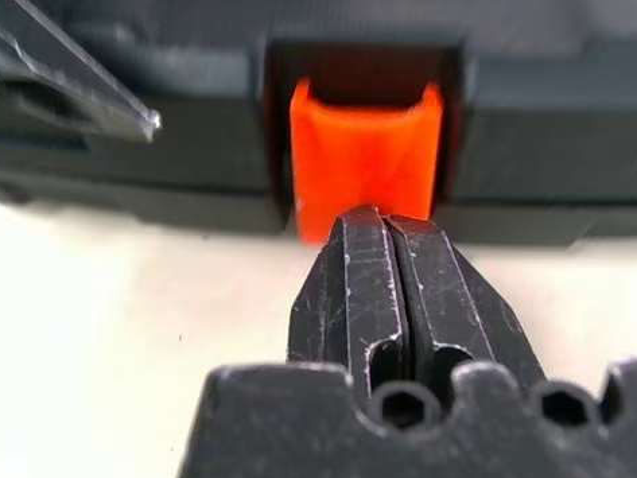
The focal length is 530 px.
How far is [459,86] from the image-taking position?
88 millimetres

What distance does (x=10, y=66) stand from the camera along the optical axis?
7.9 cm

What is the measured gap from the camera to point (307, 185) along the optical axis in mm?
105

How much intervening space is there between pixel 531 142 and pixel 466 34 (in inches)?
0.87

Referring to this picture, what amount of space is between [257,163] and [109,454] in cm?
7.0

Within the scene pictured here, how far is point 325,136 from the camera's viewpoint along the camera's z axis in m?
0.10

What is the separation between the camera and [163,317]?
0.428ft

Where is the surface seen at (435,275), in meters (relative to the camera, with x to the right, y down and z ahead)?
(0.016, 0.005, 0.071)

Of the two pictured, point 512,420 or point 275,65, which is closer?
point 512,420

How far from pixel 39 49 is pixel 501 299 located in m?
0.07

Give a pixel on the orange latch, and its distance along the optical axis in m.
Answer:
[364, 154], 0.096 m

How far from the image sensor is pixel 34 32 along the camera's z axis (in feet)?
0.26

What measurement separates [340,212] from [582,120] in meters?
0.05

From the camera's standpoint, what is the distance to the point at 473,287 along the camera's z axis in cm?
6.9

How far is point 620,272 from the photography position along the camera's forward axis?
4.79 inches

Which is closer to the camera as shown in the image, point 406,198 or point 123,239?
point 406,198

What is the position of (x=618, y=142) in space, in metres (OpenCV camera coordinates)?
(0.054, -0.017, 0.091)

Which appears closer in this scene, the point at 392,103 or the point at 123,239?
the point at 392,103
